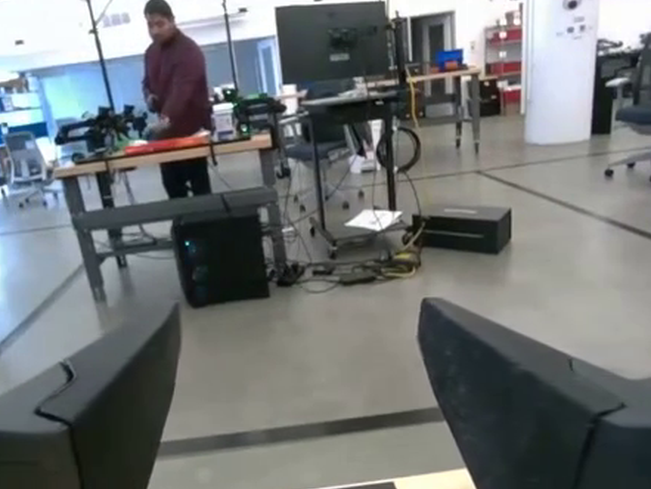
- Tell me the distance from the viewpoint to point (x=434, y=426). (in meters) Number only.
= 1.62
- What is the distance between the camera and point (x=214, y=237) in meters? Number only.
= 2.54
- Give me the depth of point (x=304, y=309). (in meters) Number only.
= 2.52
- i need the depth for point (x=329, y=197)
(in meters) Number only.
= 4.07
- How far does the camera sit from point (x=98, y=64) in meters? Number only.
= 4.71
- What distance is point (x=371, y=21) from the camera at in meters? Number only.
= 2.92
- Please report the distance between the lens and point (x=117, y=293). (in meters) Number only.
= 2.87
